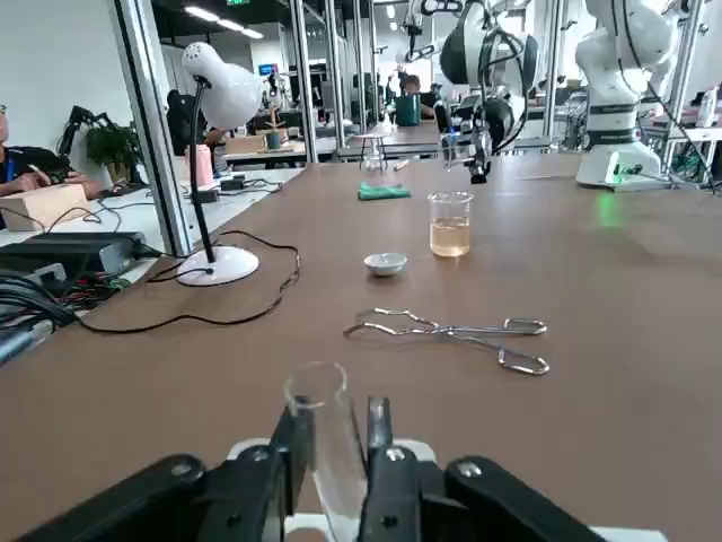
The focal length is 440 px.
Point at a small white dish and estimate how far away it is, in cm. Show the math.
Location: (387, 264)
Opposite edges: (366, 264), (404, 264)
Apparent span = 404 - 366 = 38 px
Real span: about 6.0 cm
Distance = focal length * real span / apparent span = 440 * 6.0 / 38 = 69.5 cm
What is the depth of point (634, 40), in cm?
100.1
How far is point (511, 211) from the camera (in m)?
1.01
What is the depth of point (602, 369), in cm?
43.0
